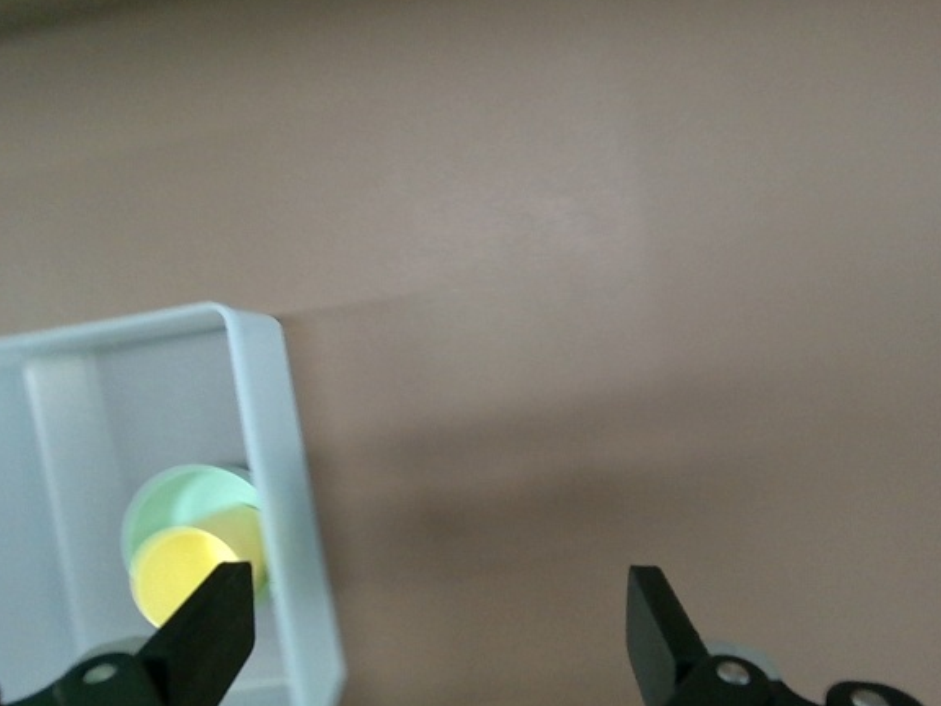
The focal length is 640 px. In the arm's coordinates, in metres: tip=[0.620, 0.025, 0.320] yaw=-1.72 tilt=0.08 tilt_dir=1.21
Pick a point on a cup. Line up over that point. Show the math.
Cup: pixel (185, 571)
Spot straight below the gripper: (503, 384)
Offset right in the picture ≈ -0.212 m
Offset up in the picture ≈ -0.111 m
Picture right, in the arm's axes = (cos(yaw), sin(yaw)) = (cos(-1.72), sin(-1.72)) = (-0.149, -0.989)
Picture up, in the arm's axes = (-sin(yaw), cos(yaw)) = (0.989, -0.149)
Move = offset right * picture right + offset up * picture up = -0.212 * (-0.149, -0.989) + (-0.111) * (0.989, -0.149) = (-0.078, 0.226) m
Goal = tip + move = (0.620, 0.025) + (-0.078, 0.226) = (0.542, 0.251) m
Distance to move = sqrt((-0.078)^2 + 0.226^2) = 0.239 m
Already lined up (within 0.02 m)? 0.239 >= 0.02, so no
